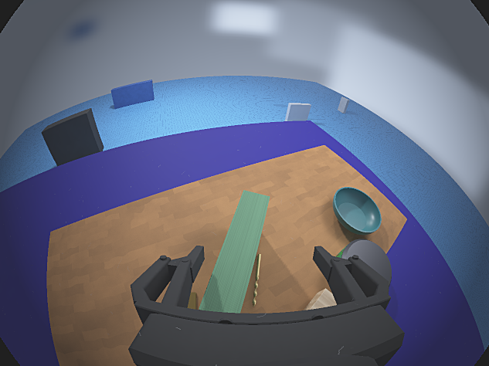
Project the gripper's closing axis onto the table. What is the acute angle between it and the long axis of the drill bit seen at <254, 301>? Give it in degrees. 84 degrees.
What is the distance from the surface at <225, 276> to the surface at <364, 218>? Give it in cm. 26.0 cm.
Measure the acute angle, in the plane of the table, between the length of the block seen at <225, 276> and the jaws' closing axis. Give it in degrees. 77 degrees.
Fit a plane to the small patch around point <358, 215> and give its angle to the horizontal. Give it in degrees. 0 degrees.
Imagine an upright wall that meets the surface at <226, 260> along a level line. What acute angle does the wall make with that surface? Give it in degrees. 90 degrees.
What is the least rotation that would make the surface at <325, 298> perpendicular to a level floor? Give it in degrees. 89 degrees.
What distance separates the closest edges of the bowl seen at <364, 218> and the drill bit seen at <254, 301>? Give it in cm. 12.8 cm.
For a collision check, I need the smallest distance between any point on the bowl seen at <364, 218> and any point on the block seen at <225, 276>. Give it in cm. 11.6 cm.
